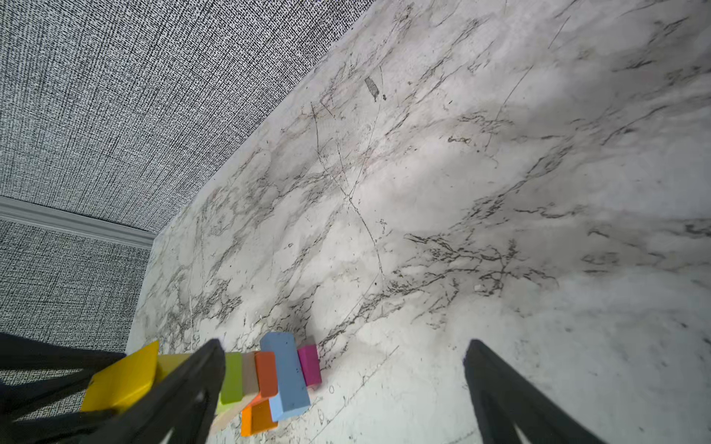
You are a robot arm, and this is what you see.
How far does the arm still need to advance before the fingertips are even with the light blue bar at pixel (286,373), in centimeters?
6.7 cm
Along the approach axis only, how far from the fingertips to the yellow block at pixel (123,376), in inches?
1.3 in
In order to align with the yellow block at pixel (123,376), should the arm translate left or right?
left
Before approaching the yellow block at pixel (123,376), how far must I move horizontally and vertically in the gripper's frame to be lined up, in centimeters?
left by 13.3 cm, down by 6.3 cm
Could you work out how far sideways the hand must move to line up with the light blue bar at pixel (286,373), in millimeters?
left by 47 mm
